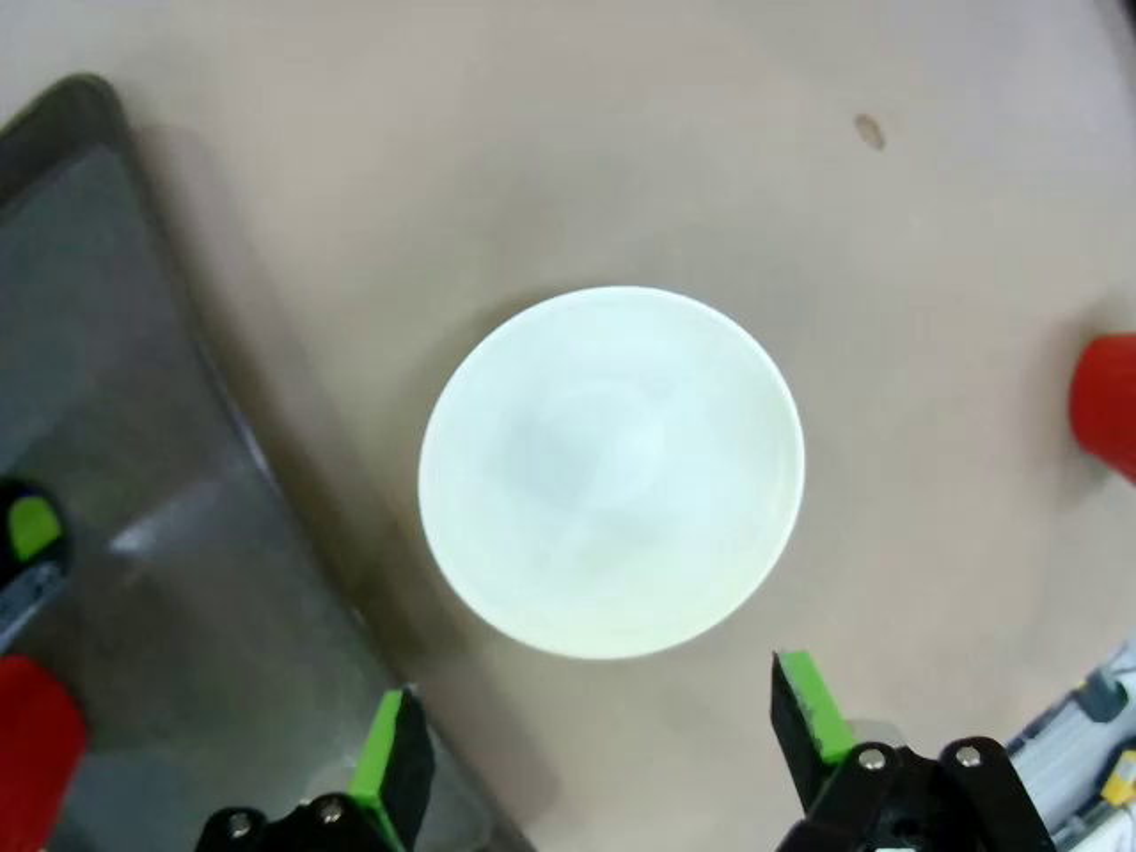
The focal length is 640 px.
Please work out how wide the white bowl is. I need it in m.
roughly 0.110m

In this picture, how far from the camera is the white bowl? I need it in m.
Roughly 0.186m.

